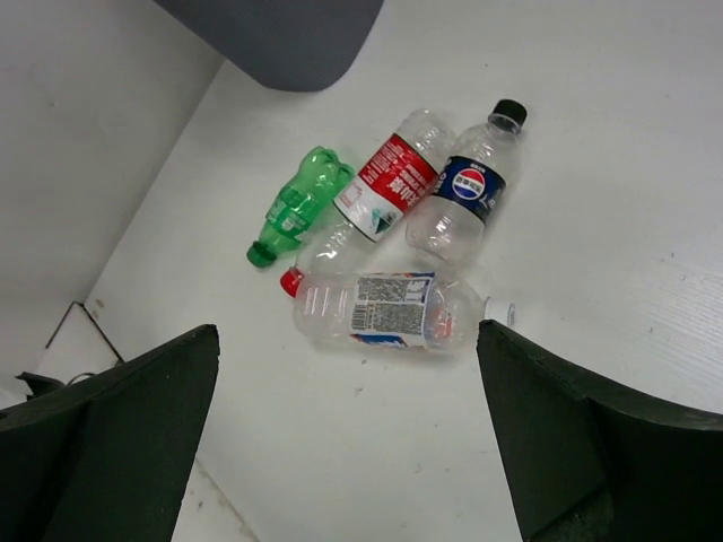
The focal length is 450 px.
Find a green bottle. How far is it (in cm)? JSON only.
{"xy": [322, 175], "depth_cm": 46.9}
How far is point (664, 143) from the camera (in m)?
0.350
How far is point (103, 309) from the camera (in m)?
0.710
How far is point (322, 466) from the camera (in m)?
0.422
